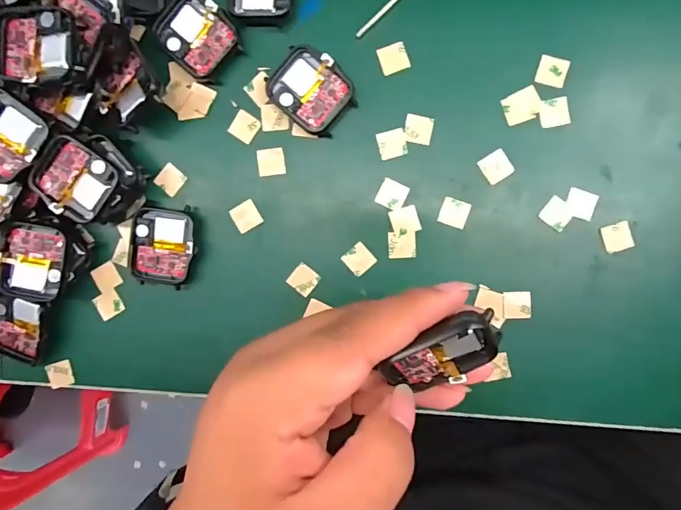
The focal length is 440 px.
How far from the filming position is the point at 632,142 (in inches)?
9.61

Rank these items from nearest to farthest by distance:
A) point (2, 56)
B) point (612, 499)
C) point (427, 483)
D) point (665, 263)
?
point (2, 56) < point (665, 263) < point (427, 483) < point (612, 499)

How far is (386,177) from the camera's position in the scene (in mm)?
253

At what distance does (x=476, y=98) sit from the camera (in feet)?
0.811

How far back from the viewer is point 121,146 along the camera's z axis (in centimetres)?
25.5

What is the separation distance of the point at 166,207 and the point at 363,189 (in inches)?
4.62

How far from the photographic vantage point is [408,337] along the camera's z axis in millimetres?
153

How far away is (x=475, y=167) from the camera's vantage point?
250 millimetres

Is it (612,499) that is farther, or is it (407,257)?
(612,499)

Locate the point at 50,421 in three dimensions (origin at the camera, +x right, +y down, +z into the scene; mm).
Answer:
(-708, 407, 1086)

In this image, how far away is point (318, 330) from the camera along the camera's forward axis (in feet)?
0.515

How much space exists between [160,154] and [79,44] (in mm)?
67

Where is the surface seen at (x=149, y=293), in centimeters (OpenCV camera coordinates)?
(-11.7, 2.3, 27.0)

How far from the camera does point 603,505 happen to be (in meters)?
0.321

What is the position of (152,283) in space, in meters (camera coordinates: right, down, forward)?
(-0.113, 0.017, 0.266)

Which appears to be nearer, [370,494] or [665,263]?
[370,494]

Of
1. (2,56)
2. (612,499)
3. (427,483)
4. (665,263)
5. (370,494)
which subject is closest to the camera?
(370,494)

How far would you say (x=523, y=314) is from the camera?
253 mm

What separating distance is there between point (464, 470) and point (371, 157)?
0.221 m

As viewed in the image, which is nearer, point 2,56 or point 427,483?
point 2,56

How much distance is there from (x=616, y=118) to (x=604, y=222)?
58mm

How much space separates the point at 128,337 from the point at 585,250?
0.915 ft

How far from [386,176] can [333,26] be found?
90mm
